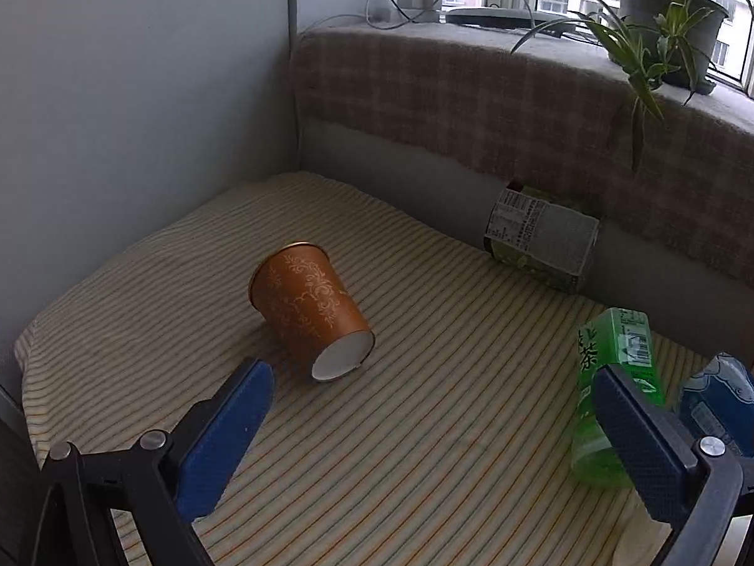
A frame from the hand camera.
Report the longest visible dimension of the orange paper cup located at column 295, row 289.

3.9 inches

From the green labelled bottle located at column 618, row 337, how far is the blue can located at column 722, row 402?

3.7 inches

